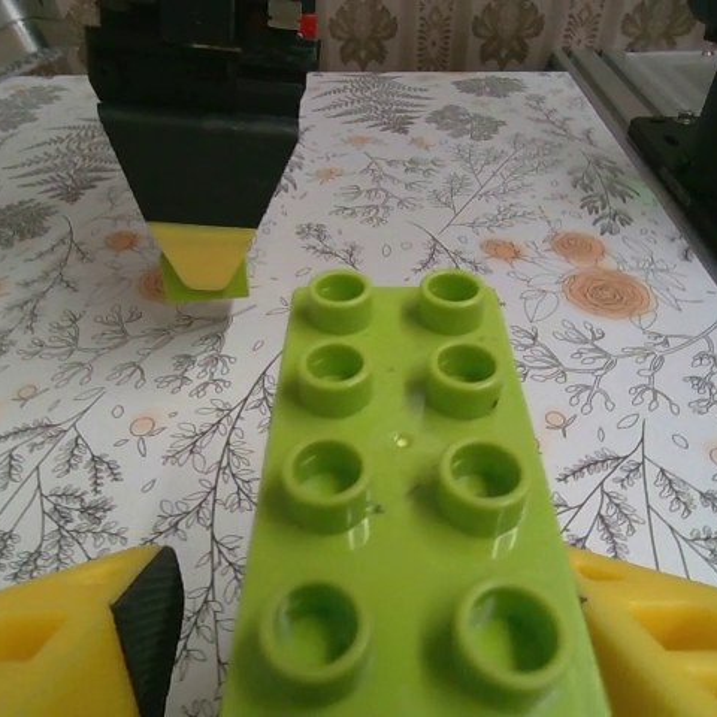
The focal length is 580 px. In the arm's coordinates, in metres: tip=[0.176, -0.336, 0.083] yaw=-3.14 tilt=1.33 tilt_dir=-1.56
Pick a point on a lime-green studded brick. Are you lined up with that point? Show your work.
Lime-green studded brick: pixel (411, 589)
Going straight down, the gripper lands at: (346, 572)
Gap right in the image ≈ 0.008 m
Gap up in the image ≈ -0.020 m
Image right, in the arm's axes = (cos(yaw), sin(yaw)) = (cos(-3.14), sin(-3.14)) = (-1.000, -0.002)
Image up, in the arm's axes = (-sin(yaw), cos(yaw)) = (0.002, -1.000)
Move = gap right × image right + gap up × image up = 0.008 × (-1.000, -0.002) + (-0.020) × (0.002, -1.000) = (-0.008, 0.020) m
Goal = tip + move = (0.176, -0.336) + (-0.008, 0.020) = (0.168, -0.316) m
Distance to move = √((-0.008)² + 0.020²) = 0.022 m
Lined up (within 0.02 m)? 0.022 ≥ 0.02, so no
